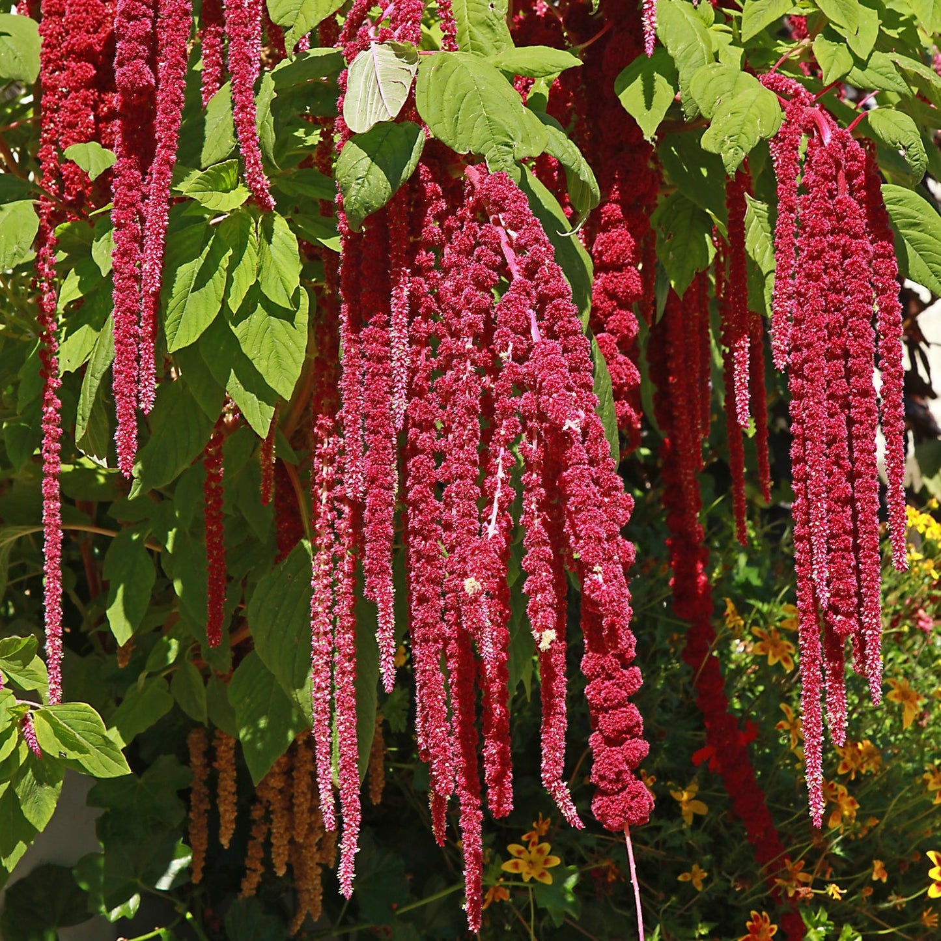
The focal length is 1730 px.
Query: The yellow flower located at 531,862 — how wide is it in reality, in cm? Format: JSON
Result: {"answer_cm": 4.2}
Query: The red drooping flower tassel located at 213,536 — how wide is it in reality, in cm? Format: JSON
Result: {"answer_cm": 1.0}
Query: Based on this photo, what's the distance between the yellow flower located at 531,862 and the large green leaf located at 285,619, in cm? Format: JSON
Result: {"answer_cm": 42.3}
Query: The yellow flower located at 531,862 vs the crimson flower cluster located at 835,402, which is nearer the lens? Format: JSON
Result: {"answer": "crimson flower cluster"}
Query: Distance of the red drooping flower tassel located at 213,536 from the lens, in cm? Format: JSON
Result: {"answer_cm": 101.3}
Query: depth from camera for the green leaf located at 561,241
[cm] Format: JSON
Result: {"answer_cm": 95.2}
